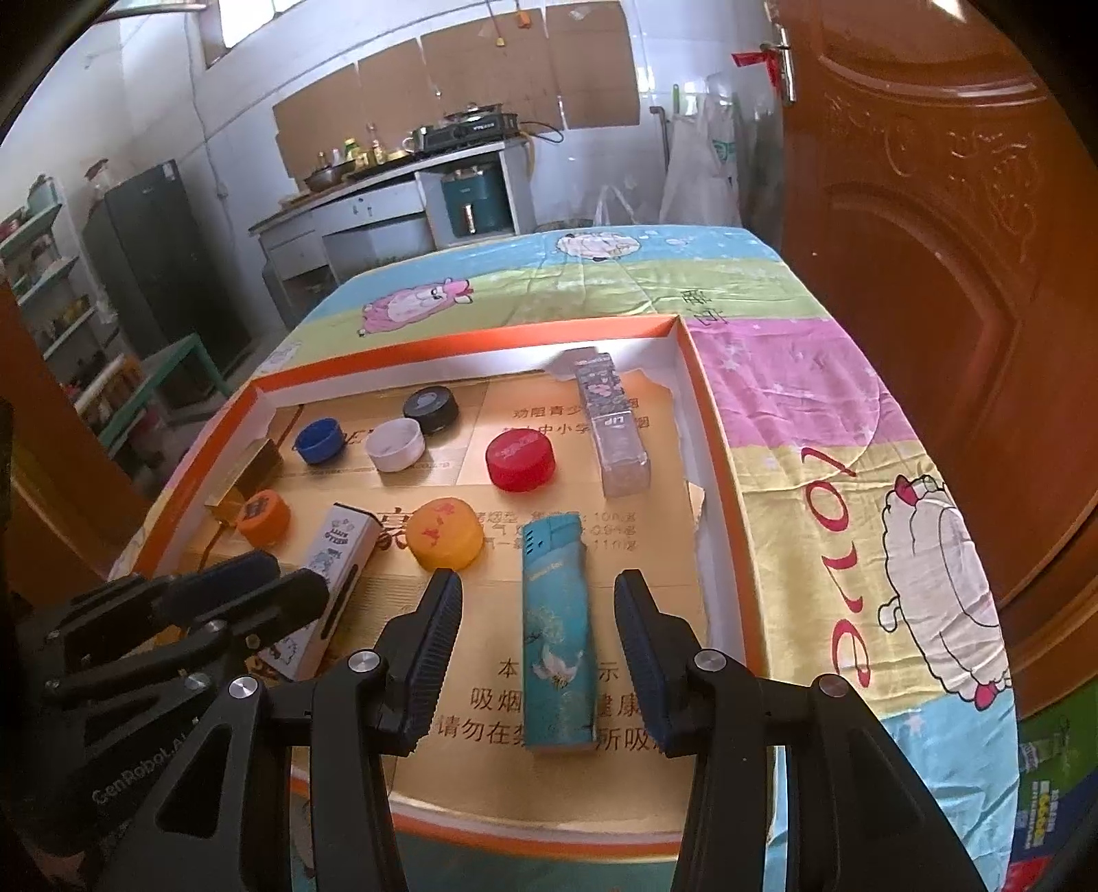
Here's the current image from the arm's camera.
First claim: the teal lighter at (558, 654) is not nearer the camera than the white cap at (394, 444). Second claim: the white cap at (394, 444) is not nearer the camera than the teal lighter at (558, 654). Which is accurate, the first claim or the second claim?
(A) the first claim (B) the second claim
(B) the second claim
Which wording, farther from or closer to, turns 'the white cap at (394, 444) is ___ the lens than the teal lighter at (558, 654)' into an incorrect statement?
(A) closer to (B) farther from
(A) closer to
